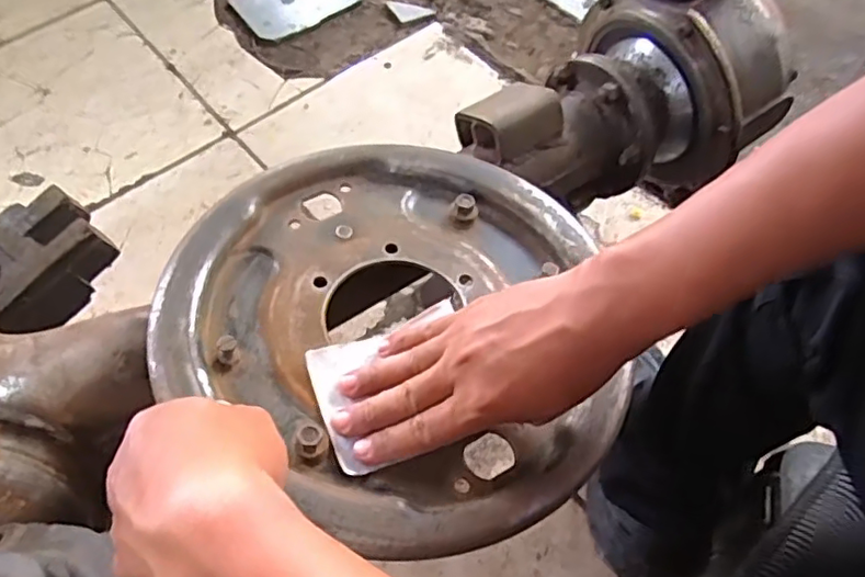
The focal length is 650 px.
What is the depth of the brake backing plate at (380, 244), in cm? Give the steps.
Edge pixels: (147, 368), (628, 368)
True size ~ 31.2 cm
Apparent size = 628 - 147 = 481 px
Depth = focal length * true size / apparent size = 650 * 31.2 / 481 = 42.2 cm
